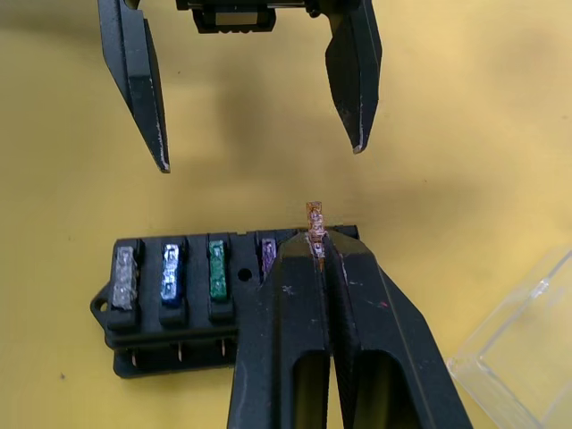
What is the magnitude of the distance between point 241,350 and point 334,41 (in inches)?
5.39

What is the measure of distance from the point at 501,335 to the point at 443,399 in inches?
4.69

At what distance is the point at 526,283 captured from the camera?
0.533 feet

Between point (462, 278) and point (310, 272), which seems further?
point (462, 278)

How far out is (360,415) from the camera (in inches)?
2.51

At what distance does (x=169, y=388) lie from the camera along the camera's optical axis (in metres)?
0.129

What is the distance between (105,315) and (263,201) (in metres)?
0.081

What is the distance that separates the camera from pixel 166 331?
0.400 feet

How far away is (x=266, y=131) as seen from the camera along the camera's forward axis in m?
0.189

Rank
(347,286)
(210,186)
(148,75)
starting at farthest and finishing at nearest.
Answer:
(210,186), (148,75), (347,286)

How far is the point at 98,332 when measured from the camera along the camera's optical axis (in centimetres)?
13.5

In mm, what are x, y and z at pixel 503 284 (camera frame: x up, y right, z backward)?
(-35, 102, -161)

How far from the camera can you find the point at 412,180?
186 mm

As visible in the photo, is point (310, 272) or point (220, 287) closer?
point (310, 272)

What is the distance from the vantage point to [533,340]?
0.148 metres

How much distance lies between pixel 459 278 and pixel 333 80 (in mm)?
107

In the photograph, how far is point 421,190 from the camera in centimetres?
18.3

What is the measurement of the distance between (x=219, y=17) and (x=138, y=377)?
0.487ft

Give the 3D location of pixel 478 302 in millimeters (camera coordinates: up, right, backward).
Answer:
(-41, 87, -156)

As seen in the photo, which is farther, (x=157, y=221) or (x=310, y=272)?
(x=157, y=221)

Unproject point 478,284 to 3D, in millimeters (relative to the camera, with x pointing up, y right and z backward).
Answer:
(-34, 90, -160)

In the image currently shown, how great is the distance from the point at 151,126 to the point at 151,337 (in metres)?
0.073

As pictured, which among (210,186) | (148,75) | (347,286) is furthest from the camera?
(210,186)
